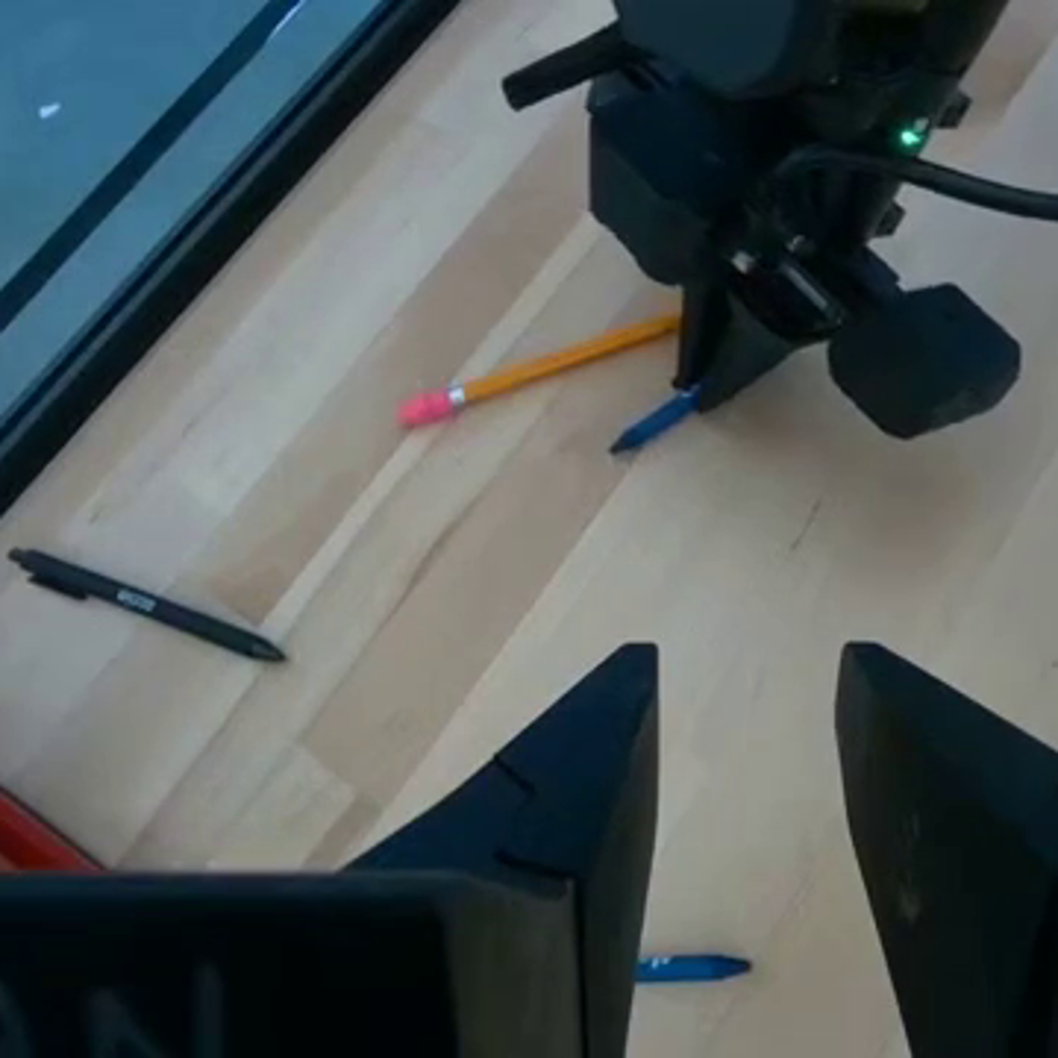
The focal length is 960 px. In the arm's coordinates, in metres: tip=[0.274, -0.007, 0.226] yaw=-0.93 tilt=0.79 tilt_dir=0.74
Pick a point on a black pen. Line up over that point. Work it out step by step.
Black pen: pixel (148, 601)
Spot straight below the gripper: (766, 888)
Gap right in the image ≈ -0.254 m
Gap up in the image ≈ 0.117 m
Image right, in the arm's axes = (cos(yaw), sin(yaw)) = (cos(-0.93), sin(-0.93)) = (0.598, -0.802)
Image up, in the arm's axes = (-sin(yaw), cos(yaw)) = (0.802, 0.598)
Move = gap right * image right + gap up * image up = -0.254 * (0.598, -0.802) + 0.117 * (0.802, 0.598) = (-0.058, 0.274) m
Goal = tip + move = (0.274, -0.007) + (-0.058, 0.274) = (0.216, 0.267) m
Distance to move = sqrt((-0.058)^2 + 0.274^2) = 0.280 m
Lined up before the move (within 0.02 m)? 0.280 >= 0.02, so no
